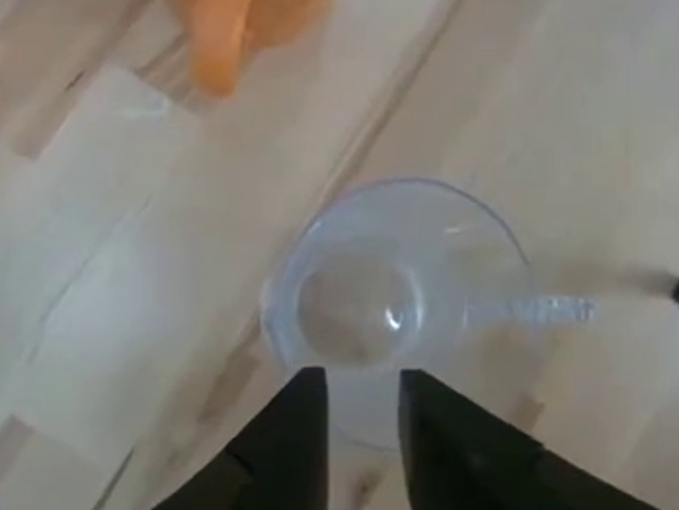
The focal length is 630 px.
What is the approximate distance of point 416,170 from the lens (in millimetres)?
260

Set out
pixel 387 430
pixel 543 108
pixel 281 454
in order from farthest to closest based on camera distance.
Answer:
1. pixel 543 108
2. pixel 387 430
3. pixel 281 454

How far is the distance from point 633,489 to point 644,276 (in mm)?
91

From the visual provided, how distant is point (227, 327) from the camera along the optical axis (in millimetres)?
241

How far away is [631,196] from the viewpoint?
27.8 centimetres

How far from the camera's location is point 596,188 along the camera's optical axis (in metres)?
0.28

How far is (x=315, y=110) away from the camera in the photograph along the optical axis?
0.25m

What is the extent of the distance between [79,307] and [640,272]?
0.755ft

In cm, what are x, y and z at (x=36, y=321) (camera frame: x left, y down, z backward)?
(11.1, 2.4, -22.7)

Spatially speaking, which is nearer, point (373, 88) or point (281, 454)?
point (281, 454)

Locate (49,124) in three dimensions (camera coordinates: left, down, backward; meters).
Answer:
(0.107, -0.048, -0.233)

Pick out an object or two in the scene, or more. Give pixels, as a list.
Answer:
- clear glass cup (397, 309)

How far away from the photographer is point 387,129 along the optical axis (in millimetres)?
259

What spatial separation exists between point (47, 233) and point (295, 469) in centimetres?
19.4

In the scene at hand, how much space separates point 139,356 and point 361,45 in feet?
0.49

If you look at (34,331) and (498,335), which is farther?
(498,335)

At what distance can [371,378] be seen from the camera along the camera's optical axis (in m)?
0.25

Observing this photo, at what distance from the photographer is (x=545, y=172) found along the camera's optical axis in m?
0.27
